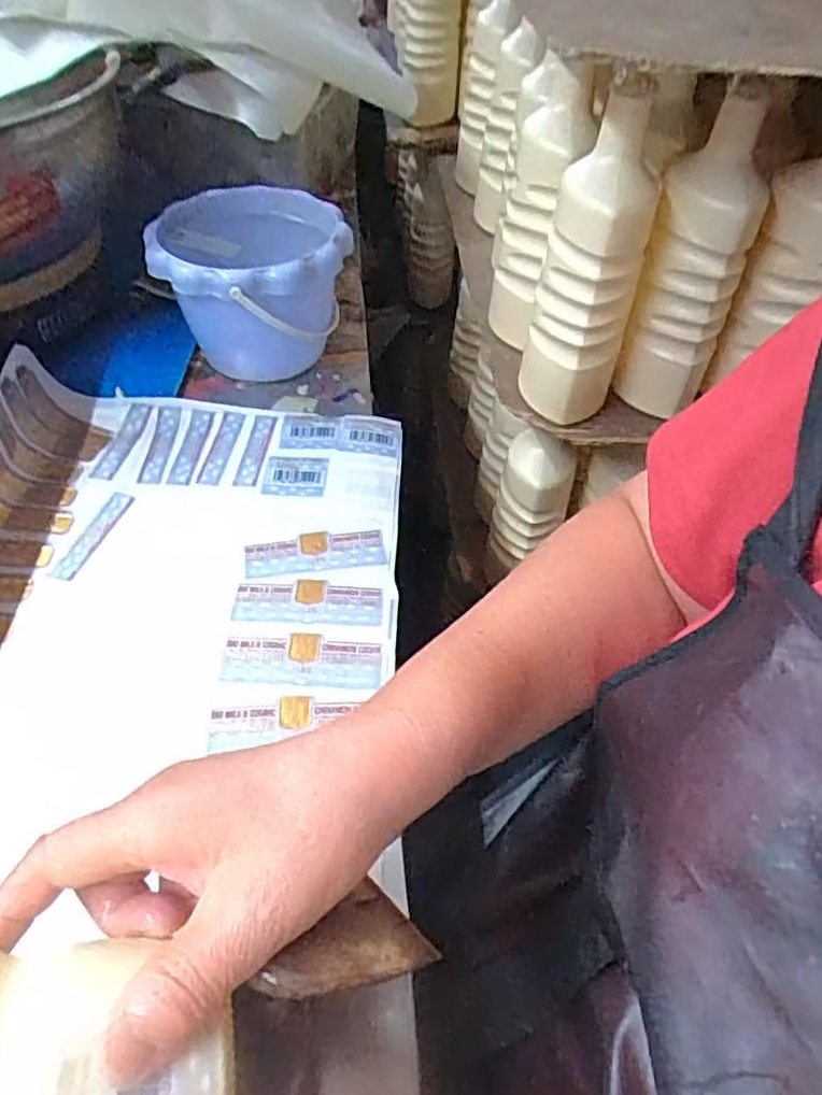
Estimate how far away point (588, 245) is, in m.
0.49
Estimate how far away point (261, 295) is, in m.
0.53
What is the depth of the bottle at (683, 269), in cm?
52.8
